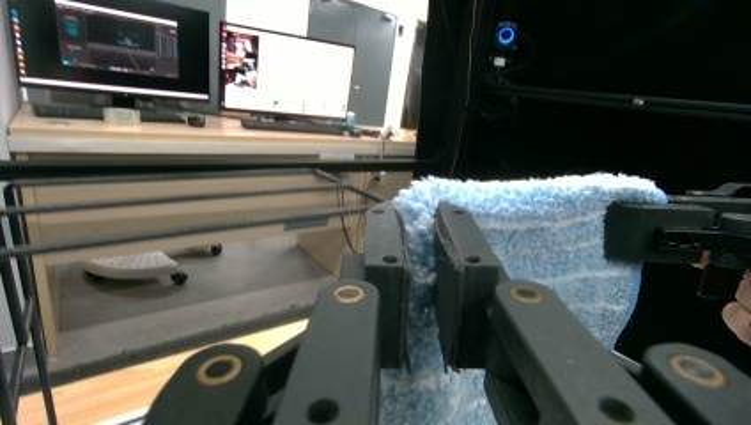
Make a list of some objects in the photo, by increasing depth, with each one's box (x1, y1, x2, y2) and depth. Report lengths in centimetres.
1. wooden desk: [7, 104, 414, 356]; 101.5 cm
2. black keyboard: [32, 104, 186, 124]; 118.8 cm
3. black computer mouse: [186, 115, 205, 128]; 142.2 cm
4. black computer monitor: [7, 0, 211, 106]; 142.4 cm
5. white office chair base: [81, 251, 188, 285]; 165.6 cm
6. black computer monitor: [218, 21, 354, 119]; 167.3 cm
7. black keyboard: [241, 117, 349, 136]; 171.9 cm

